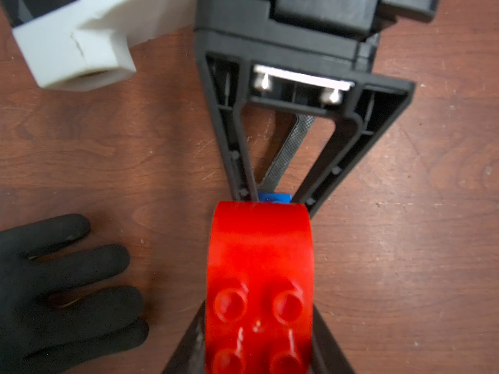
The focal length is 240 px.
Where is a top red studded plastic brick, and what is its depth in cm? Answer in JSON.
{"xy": [259, 263], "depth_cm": 7.2}
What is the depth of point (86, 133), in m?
0.175
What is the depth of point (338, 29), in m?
0.074
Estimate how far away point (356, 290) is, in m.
0.163
